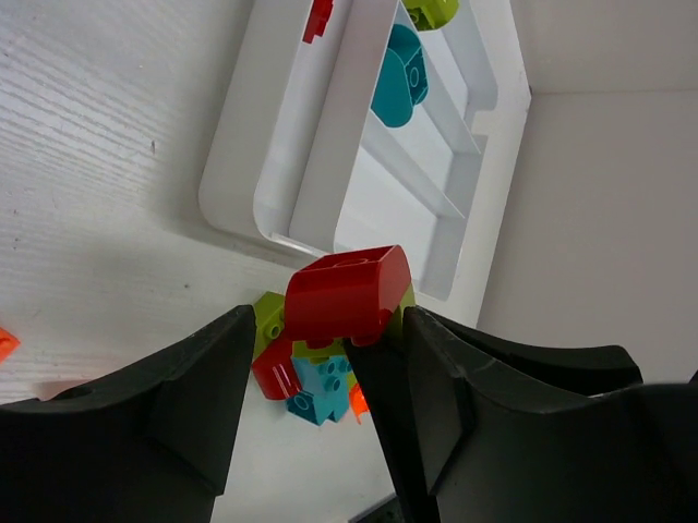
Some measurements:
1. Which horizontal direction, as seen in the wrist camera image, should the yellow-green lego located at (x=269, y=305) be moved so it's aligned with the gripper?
right
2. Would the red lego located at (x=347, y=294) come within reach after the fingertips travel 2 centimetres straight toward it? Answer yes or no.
Yes.
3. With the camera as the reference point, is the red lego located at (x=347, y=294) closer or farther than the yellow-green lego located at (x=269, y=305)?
closer
